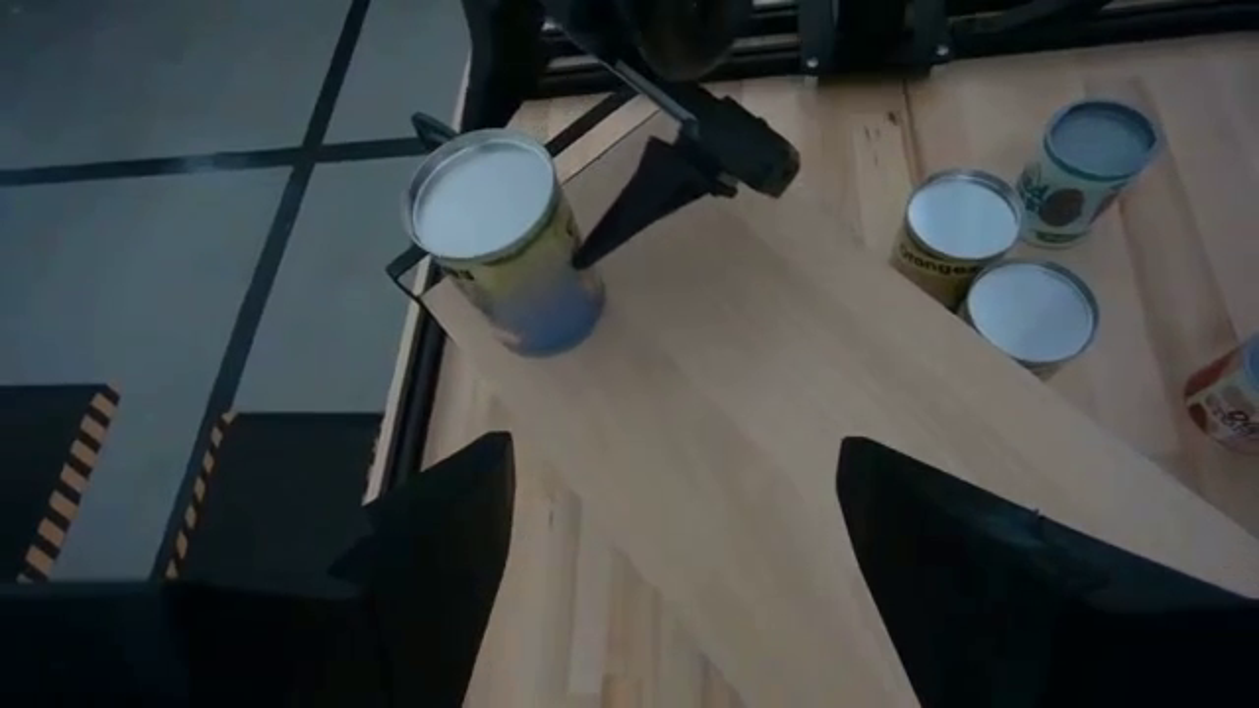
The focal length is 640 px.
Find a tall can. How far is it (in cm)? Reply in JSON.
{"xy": [486, 215], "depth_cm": 26.8}
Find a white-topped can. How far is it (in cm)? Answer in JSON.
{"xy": [1029, 307], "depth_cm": 35.3}
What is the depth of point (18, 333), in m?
1.797
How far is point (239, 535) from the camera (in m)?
1.330
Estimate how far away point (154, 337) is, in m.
1.706
